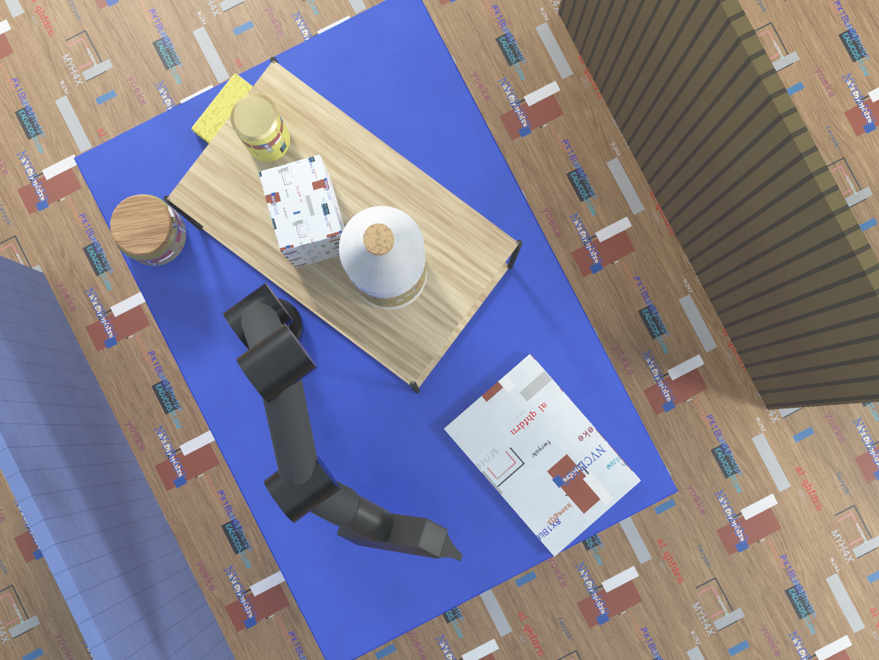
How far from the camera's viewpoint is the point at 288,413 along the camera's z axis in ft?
5.214

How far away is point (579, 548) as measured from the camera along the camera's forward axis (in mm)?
2586

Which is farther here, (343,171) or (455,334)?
(455,334)

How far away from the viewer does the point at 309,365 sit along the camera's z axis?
1564mm

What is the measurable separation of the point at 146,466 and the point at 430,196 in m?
1.048

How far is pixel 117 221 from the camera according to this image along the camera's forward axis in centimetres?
191.5

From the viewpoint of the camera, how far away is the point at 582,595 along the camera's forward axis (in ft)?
8.467

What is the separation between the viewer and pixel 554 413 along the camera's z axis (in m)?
1.986

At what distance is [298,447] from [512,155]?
3.750ft

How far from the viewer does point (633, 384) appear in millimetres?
2606

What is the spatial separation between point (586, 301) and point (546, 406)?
0.657 metres

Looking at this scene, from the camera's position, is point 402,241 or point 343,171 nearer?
point 402,241

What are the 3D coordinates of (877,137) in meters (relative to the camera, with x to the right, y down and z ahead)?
(0.774, -0.340, 2.635)

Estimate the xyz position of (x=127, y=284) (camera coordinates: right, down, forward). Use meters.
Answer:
(-0.548, -0.079, 2.620)

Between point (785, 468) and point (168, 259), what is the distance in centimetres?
118.8

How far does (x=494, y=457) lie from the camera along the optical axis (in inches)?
78.05

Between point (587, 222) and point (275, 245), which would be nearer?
point (275, 245)
